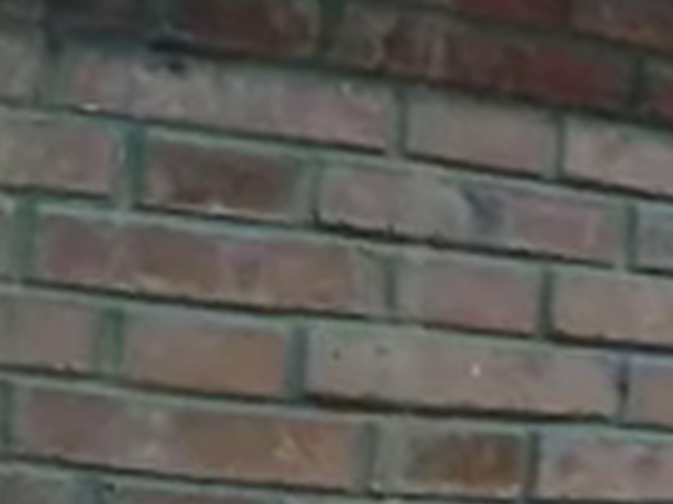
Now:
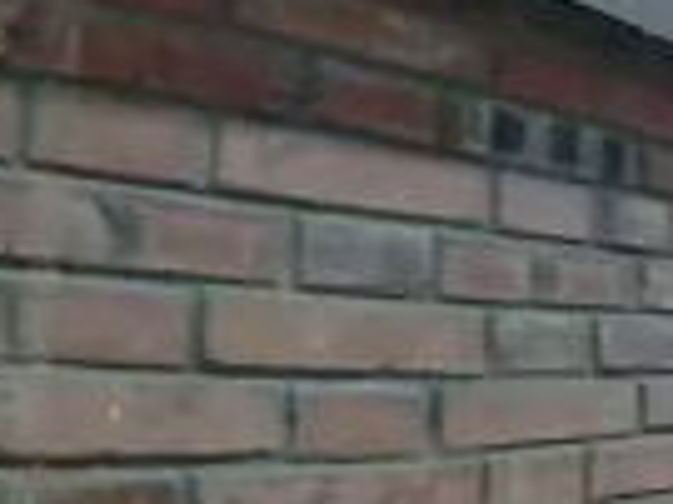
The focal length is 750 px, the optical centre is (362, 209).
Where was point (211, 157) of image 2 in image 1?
[558, 150]
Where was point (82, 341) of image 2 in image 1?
[449, 309]
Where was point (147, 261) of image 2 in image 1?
[504, 241]
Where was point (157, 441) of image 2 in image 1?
[508, 399]
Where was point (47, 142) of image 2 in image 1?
[420, 136]
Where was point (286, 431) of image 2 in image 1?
[619, 399]
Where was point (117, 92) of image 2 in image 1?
[477, 93]
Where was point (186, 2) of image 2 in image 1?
[533, 13]
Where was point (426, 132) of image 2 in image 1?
out of view
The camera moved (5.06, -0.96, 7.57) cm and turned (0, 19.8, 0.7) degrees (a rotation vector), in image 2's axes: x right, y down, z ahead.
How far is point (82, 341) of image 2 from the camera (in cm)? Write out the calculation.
In image 1: (449, 309)
Lens distortion: too large to triangulate
Estimated depth: about 43.6 cm
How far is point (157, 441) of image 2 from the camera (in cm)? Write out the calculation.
In image 1: (508, 399)
Lens distortion: too large to triangulate
Estimated depth: about 45.1 cm
